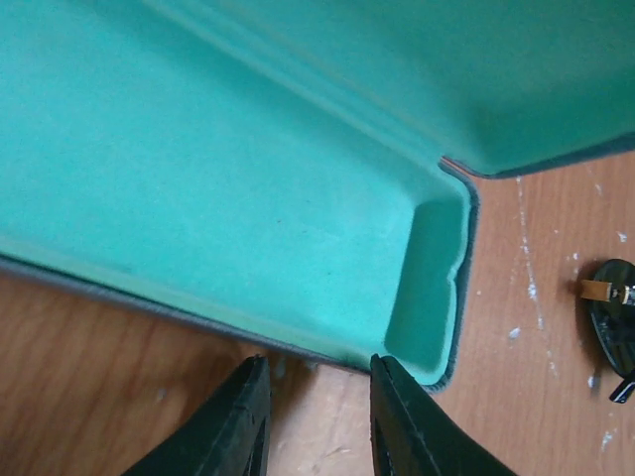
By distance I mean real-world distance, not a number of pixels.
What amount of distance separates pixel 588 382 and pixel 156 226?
18.7cm

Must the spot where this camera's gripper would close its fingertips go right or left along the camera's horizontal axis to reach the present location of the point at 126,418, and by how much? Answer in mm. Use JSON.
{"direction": "left", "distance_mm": 42}

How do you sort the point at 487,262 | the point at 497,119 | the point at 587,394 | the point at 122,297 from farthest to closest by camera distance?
the point at 587,394 > the point at 487,262 > the point at 497,119 > the point at 122,297

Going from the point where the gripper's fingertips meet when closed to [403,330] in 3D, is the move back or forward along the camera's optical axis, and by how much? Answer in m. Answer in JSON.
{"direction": "forward", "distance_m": 0.021}

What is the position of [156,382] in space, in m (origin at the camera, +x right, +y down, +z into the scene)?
(-0.036, 0.032, 0.087)

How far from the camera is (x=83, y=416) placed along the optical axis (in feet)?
0.262

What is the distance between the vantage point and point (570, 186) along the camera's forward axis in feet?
0.589

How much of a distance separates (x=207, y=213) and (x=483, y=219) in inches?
4.11

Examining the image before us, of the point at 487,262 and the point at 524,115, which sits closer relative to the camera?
the point at 524,115

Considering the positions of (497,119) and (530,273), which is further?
(530,273)

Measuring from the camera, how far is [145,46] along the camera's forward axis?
0.091 m

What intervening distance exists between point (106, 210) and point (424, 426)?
76 millimetres

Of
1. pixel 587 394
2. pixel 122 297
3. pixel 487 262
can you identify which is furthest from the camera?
pixel 587 394

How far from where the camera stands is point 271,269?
10.1 centimetres

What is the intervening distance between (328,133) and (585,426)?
0.164m

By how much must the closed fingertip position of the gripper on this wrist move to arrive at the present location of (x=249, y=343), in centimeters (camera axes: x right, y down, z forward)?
(-1.8, -0.8, 0.3)

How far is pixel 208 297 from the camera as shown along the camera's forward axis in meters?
0.092

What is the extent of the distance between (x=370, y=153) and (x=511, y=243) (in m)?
0.077

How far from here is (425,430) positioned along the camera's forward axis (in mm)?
60

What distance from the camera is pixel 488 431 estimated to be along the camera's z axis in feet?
0.444

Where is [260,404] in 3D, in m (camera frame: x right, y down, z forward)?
(-0.012, 0.037, 0.087)

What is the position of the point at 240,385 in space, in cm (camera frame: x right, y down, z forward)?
(-1.5, 2.9, 7.7)

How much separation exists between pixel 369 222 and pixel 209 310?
53 mm

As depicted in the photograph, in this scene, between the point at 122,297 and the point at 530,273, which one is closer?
the point at 122,297

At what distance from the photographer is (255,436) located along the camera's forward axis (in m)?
0.085

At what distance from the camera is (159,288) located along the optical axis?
87 mm

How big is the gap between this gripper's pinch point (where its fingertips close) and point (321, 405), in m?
0.015
